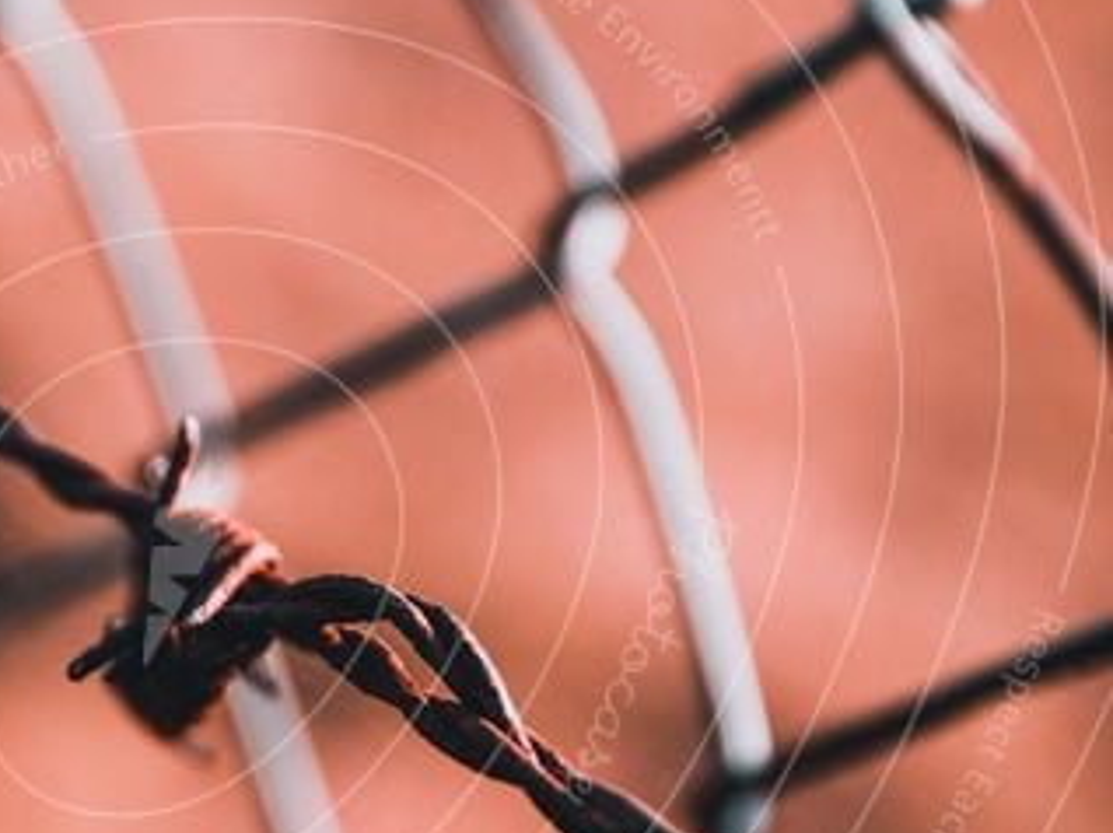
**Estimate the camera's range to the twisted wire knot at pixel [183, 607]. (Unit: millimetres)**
399 millimetres.

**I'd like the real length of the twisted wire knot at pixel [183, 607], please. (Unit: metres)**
0.030 metres.

